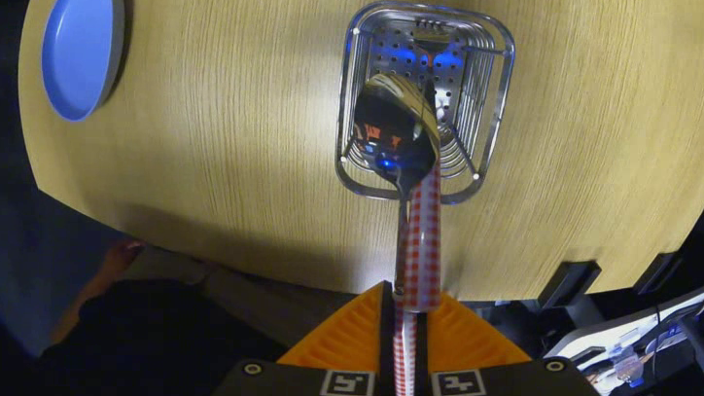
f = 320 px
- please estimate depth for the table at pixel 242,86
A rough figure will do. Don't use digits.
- twenty-five centimetres
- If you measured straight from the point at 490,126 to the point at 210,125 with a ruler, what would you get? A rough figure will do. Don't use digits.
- twenty-five centimetres
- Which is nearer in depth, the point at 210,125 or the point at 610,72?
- the point at 610,72
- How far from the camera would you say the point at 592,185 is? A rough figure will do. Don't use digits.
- twenty-three centimetres
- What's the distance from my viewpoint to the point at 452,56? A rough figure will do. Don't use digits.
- nineteen centimetres
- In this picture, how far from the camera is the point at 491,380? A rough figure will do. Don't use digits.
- six centimetres
